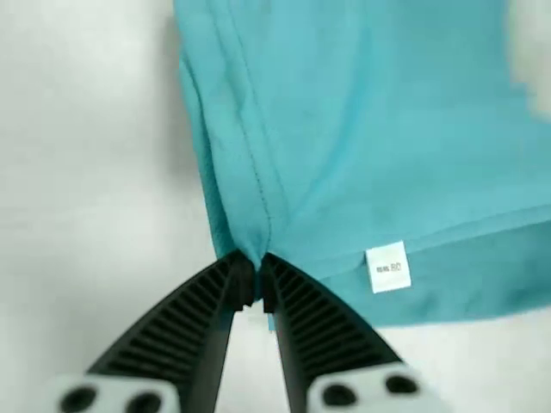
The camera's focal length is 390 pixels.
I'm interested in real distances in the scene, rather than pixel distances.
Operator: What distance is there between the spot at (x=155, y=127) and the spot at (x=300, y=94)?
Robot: 2.7 inches.
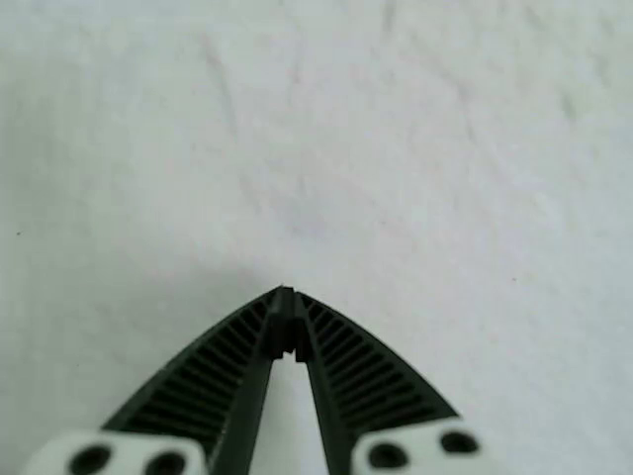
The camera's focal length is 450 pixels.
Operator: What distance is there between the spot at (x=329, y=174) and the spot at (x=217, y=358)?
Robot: 2.8 inches.
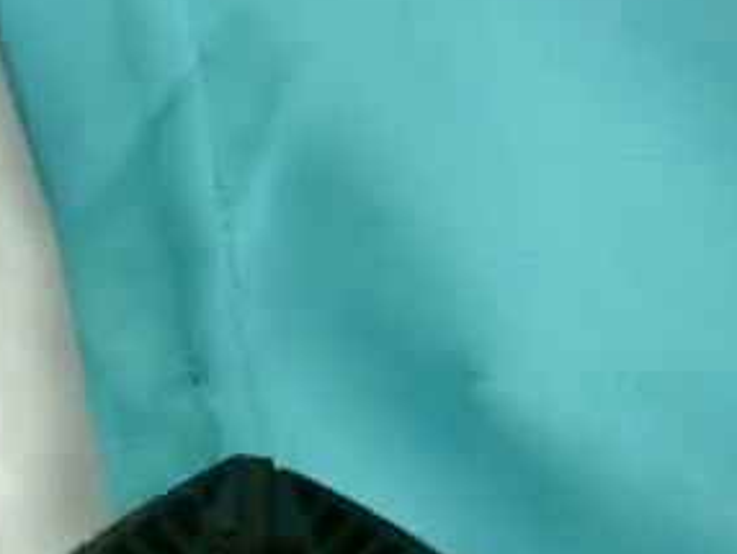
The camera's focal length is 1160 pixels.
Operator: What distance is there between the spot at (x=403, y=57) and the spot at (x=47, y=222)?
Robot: 1.9 inches.
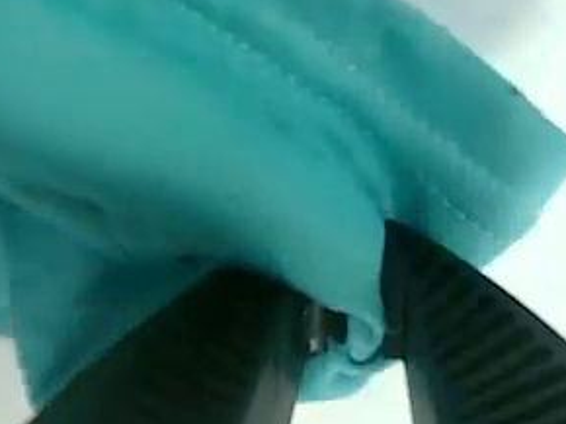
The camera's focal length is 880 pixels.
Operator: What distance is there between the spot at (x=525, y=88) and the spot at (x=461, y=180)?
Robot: 0.9 inches.
